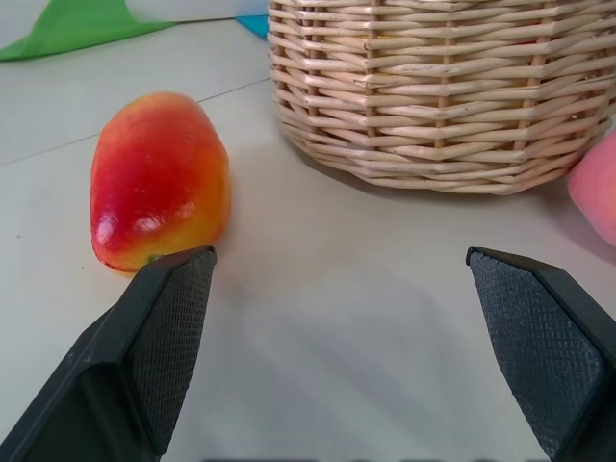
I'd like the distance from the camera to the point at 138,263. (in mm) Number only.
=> 149
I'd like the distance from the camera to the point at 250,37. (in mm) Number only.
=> 377
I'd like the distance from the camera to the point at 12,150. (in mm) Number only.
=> 238
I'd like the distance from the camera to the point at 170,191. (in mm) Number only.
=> 145
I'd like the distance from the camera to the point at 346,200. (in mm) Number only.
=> 197
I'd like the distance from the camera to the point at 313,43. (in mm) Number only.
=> 170
